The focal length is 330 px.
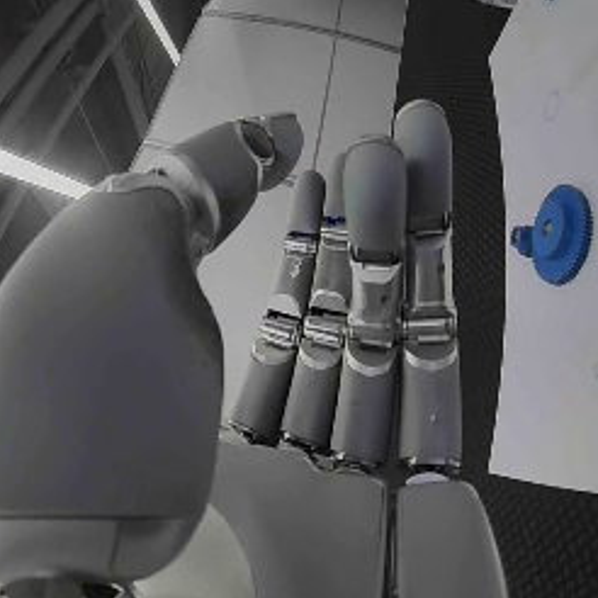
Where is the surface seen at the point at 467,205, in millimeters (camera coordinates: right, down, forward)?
(223, -90, 403)

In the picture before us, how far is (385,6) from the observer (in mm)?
1720

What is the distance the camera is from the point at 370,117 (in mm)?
1421

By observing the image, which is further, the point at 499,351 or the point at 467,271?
the point at 467,271

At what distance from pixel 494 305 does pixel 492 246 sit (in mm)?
54

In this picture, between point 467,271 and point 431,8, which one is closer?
point 467,271

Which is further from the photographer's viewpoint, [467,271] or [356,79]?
[356,79]

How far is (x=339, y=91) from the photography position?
4.848ft

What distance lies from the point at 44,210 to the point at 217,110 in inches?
65.48

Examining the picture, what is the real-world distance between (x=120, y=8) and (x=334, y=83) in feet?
6.295

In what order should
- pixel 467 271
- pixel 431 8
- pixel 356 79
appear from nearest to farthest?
pixel 467 271
pixel 431 8
pixel 356 79

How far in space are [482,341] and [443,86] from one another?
40.6 centimetres

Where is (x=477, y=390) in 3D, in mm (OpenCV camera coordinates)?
(181, 74, 313)

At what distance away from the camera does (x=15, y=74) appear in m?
1.394

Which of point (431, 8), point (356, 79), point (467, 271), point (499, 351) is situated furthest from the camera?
point (356, 79)

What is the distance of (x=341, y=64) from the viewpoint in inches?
60.94

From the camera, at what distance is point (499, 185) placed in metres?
0.328

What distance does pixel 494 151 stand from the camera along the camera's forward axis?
0.345m

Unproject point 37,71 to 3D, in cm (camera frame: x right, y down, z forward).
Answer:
(-175.5, -126.0, 153.7)

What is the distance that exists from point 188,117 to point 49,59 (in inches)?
54.73

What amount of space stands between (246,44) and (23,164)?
1.337 m

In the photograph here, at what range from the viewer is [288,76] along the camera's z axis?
1.509 metres

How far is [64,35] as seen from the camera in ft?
5.339
